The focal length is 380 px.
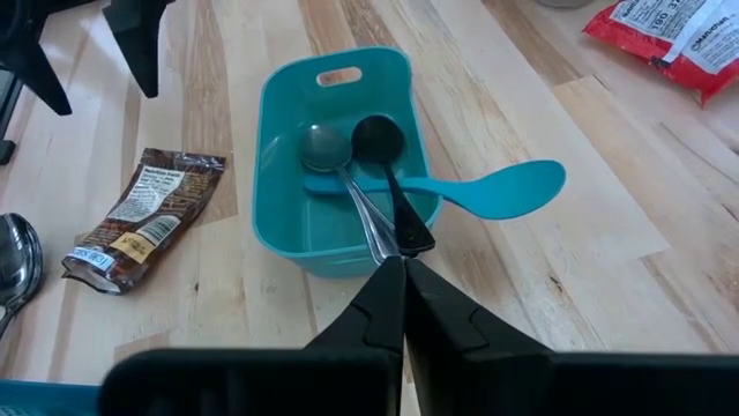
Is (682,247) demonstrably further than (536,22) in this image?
No

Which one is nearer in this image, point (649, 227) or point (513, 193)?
point (513, 193)

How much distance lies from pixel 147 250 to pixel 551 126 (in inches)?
12.02

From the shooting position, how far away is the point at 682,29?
27.0cm

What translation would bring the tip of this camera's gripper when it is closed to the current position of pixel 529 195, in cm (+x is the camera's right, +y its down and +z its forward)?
(6.6, -2.6, 7.0)

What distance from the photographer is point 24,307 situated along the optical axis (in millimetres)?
270

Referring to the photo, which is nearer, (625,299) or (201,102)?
(625,299)

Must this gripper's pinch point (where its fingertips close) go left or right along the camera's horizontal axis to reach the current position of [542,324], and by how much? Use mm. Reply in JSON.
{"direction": "right", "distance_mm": 88}

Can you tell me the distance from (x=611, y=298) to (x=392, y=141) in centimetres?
17.4

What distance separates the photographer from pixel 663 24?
0.279 metres

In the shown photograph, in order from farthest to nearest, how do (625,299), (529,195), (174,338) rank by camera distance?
(174,338)
(625,299)
(529,195)

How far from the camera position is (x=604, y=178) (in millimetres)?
254

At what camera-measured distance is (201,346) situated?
23.6 cm

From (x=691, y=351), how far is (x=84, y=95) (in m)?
0.545

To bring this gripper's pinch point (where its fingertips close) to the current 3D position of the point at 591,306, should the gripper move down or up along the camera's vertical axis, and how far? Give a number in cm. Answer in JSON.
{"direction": "down", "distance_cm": 3.6}

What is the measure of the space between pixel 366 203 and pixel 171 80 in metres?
0.301

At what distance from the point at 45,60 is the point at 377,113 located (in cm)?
21.9

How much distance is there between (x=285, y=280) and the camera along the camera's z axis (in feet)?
0.824

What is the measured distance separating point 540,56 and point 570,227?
166mm

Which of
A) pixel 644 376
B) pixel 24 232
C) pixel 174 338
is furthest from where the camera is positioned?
pixel 24 232

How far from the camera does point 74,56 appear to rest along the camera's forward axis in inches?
17.11

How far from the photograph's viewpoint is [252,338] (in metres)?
0.235

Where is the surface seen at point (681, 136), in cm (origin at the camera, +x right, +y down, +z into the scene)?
(21.9, -5.2, 26.1)

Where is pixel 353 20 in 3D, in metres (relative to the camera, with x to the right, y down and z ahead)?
(-0.016, -0.198, 0.390)

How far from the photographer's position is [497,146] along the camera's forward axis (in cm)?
28.1

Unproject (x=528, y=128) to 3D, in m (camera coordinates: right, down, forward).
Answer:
(0.120, -0.062, 0.285)

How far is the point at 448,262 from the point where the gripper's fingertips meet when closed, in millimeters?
138
